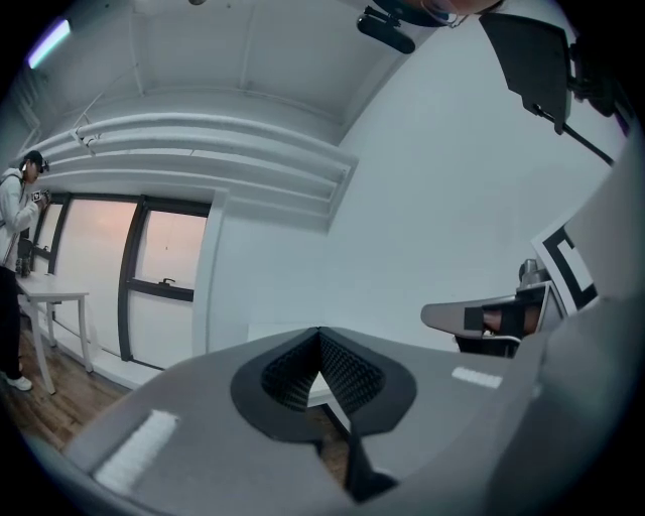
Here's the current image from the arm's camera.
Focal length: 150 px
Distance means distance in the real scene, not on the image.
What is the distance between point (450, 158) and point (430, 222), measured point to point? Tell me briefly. ~29 centimetres
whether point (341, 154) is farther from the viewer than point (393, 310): yes
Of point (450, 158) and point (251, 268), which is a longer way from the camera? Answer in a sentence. Point (251, 268) is more distant.
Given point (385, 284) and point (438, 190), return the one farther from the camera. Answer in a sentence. The farther one is point (385, 284).
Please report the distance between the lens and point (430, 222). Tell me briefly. Roughly 55 centimetres.
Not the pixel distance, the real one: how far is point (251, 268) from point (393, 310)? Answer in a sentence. I'd say 101 centimetres.
